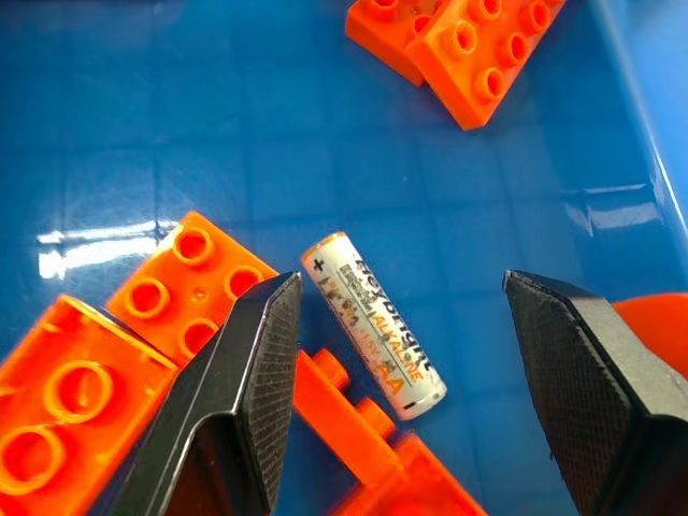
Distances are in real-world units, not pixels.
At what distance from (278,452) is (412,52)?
0.366 ft

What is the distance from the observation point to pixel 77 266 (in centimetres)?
11.3

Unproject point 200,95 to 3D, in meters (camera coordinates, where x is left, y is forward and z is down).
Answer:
(0.043, 0.130, -0.050)

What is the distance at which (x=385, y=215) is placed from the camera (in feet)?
0.426

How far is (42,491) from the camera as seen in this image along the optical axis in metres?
0.079

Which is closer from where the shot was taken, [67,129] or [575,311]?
[575,311]

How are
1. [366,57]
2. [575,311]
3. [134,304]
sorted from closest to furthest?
[575,311], [134,304], [366,57]

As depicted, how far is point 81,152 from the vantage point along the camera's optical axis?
4.74 inches

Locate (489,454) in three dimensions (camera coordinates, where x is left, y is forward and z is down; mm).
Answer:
(-41, 115, 54)

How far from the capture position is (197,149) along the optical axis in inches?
4.95

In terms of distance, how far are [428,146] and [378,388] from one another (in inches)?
3.04

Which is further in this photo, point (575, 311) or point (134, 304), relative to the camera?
point (134, 304)

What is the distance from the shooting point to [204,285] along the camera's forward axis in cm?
10.0

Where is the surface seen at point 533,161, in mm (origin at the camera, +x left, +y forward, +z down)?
(-65, 141, -32)

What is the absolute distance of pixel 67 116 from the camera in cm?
12.2

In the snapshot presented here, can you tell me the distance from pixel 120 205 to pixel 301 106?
0.062 meters

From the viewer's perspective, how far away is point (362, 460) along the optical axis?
0.314ft

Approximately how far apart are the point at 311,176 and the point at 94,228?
63 mm

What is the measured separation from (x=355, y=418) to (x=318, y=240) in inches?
2.02

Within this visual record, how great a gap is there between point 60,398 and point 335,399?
0.186 feet

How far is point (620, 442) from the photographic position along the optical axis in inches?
2.38

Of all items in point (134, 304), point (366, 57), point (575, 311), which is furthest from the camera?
point (366, 57)
